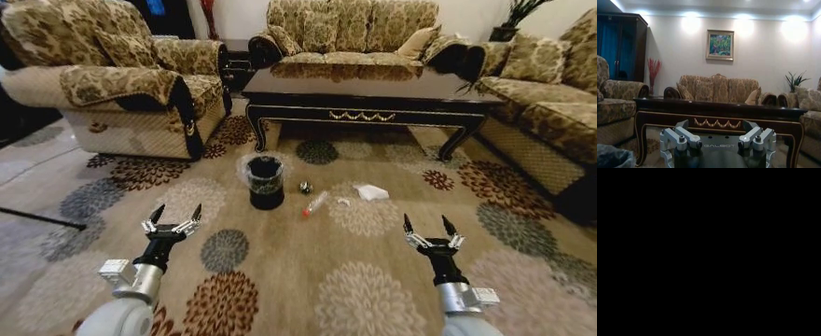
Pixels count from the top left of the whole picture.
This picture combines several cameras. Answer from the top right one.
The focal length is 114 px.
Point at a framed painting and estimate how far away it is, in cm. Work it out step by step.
Position in the image: (720, 45)
Opposite edges: (706, 44), (733, 46)
Apparent span = √((733 − 706)² + (46 − 44)²) = 27 px
True span ≈ 78.4 cm
Distance = focal length × true span / apparent span = 114 × 78.4 / 27 = 331.0 cm
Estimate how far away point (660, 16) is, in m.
3.385
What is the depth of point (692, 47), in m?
3.293
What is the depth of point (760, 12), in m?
3.261
